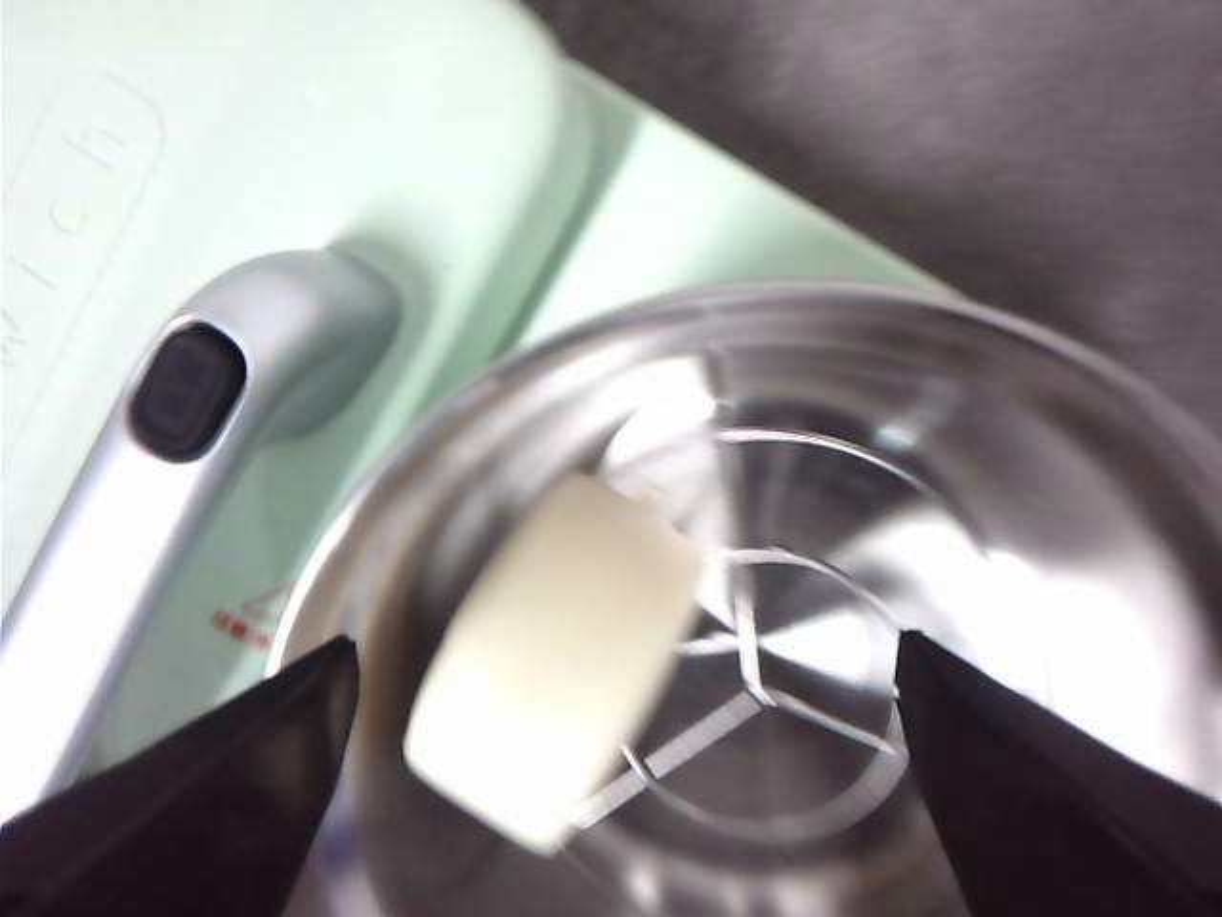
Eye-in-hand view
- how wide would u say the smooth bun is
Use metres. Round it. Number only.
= 0.03
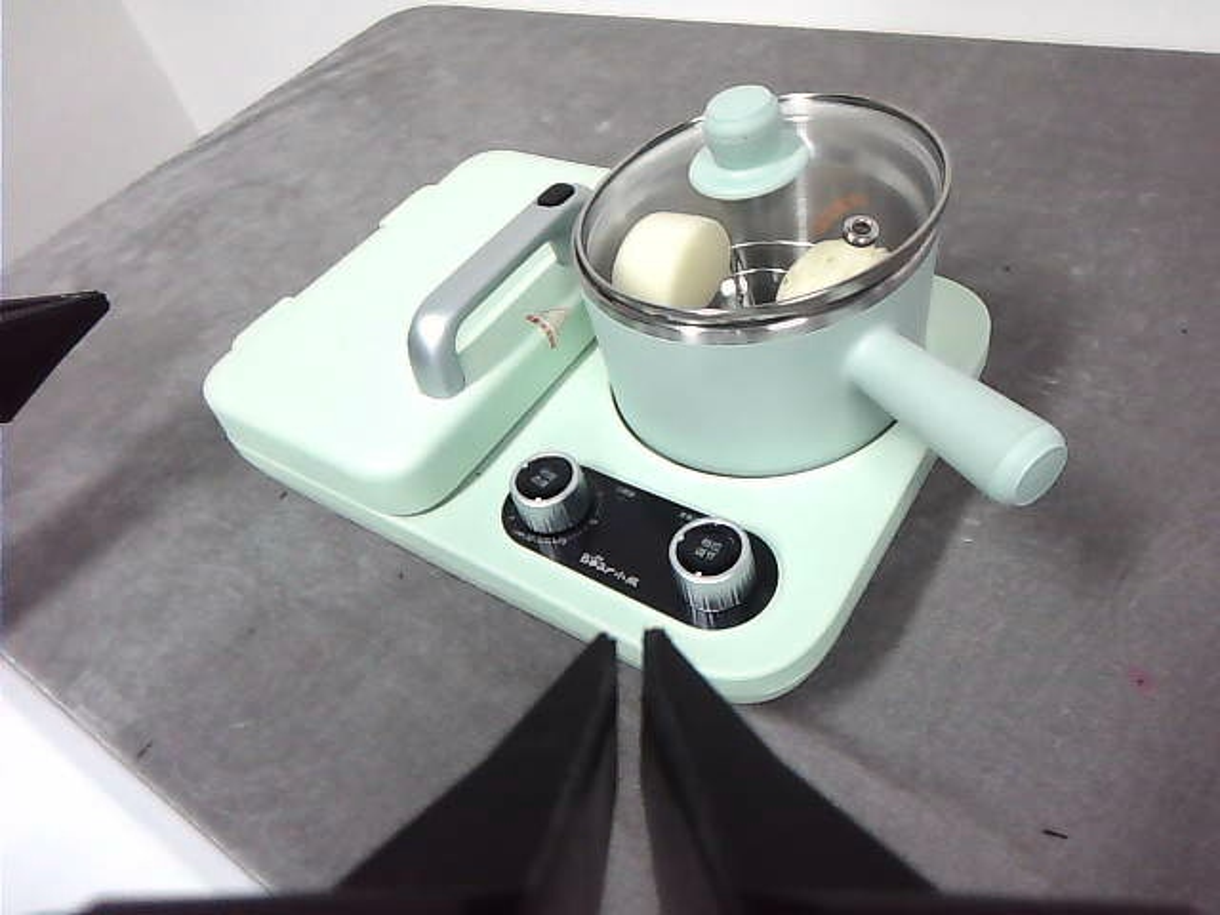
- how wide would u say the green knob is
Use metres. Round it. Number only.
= 0.04
